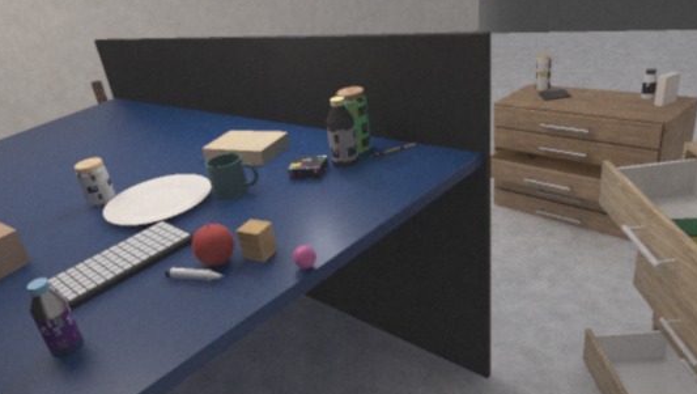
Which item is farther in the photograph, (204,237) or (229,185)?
(229,185)

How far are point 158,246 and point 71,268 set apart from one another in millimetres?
175

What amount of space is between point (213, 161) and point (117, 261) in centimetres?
35.7

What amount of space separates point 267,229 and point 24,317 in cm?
46.5

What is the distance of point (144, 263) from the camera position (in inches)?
39.19

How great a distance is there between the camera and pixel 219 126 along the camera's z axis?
177.0 cm

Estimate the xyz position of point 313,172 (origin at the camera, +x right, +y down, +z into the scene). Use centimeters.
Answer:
(-8.4, -5.7, 126.8)

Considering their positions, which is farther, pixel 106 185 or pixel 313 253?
pixel 106 185

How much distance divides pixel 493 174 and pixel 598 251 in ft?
1.536

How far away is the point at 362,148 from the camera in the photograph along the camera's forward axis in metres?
1.372

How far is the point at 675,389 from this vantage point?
1.466 m

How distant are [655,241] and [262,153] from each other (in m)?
0.863

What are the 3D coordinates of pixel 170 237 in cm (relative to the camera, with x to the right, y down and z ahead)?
(-36.0, 8.1, 107.0)

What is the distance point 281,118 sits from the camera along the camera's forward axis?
5.537 ft

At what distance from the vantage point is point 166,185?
1.351 metres

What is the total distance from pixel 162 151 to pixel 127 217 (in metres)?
0.470

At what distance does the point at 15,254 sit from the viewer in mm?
1056

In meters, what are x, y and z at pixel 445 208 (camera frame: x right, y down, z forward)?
(0.237, 0.031, 1.415)

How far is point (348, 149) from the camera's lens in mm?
1298

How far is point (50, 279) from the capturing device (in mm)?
977
